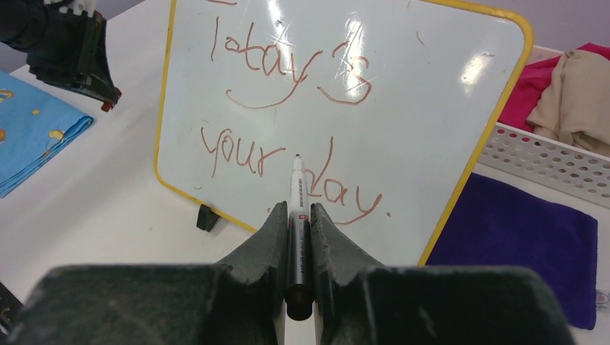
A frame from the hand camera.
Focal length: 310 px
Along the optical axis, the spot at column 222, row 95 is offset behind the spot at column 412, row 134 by 0.07 meters.
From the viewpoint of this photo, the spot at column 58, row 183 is 0.45 meters away.
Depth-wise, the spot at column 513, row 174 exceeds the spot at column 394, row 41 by 0.18 meters.
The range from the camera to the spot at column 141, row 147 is 0.48 meters.
